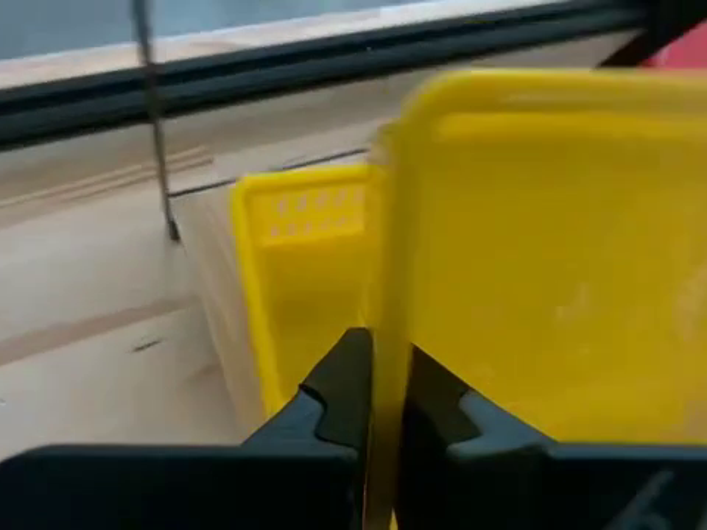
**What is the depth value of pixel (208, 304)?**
19.1 centimeters

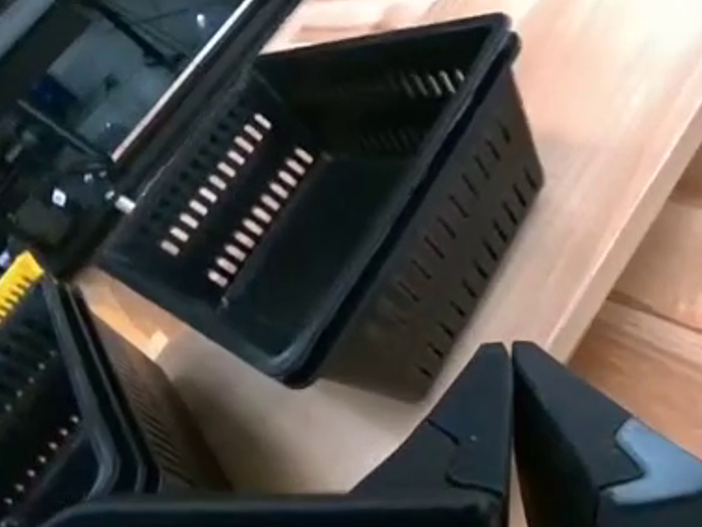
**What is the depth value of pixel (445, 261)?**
18.0 centimeters

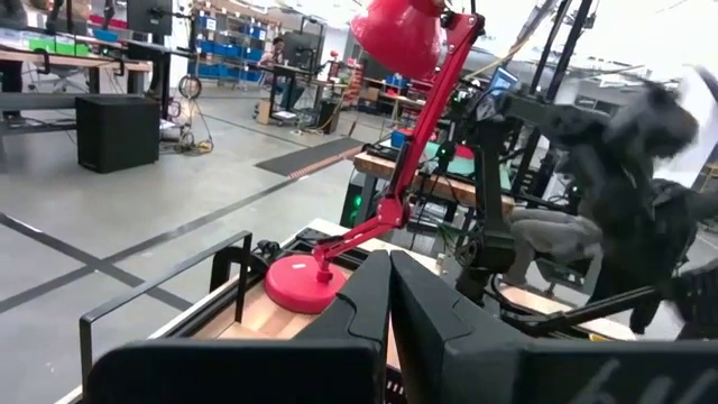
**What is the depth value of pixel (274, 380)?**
3.4 centimeters

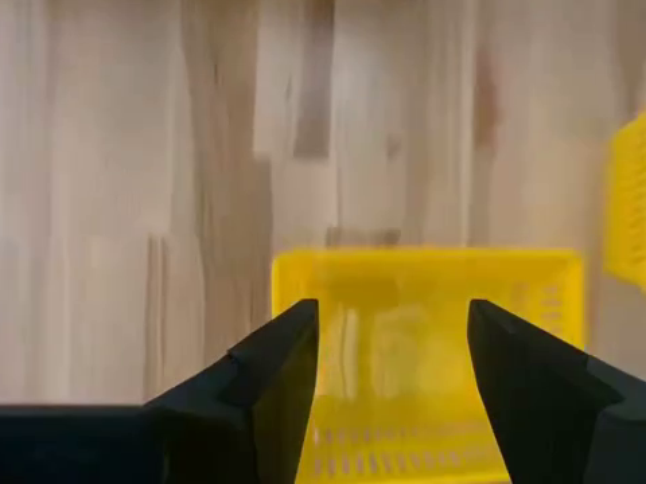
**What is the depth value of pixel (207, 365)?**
26.5 centimeters

